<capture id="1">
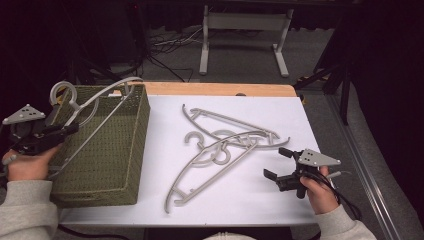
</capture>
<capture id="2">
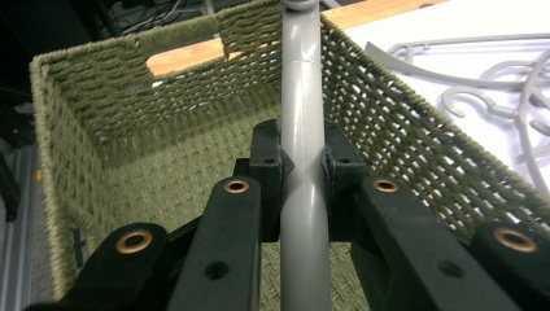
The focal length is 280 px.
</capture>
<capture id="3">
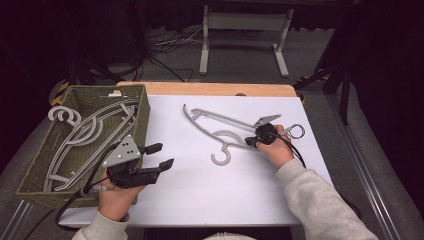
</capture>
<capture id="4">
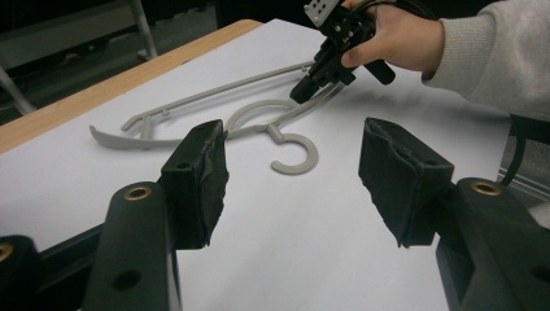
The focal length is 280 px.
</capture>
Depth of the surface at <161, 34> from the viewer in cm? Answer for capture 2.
26.6

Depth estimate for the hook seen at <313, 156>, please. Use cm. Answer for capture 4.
34.6

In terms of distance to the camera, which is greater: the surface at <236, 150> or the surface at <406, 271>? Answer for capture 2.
surface at <236, 150>

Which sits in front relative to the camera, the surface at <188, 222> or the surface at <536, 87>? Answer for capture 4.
surface at <188, 222>

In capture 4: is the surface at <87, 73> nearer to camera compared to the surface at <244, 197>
nope

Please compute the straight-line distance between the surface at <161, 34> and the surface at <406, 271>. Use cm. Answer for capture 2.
28.6

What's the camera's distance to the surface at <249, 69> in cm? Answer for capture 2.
35.0

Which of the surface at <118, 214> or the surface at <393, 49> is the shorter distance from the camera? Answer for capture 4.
surface at <118, 214>

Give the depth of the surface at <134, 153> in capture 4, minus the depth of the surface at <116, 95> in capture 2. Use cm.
6.6

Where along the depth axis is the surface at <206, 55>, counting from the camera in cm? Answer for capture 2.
45.9

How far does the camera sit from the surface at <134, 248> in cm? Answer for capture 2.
6.0

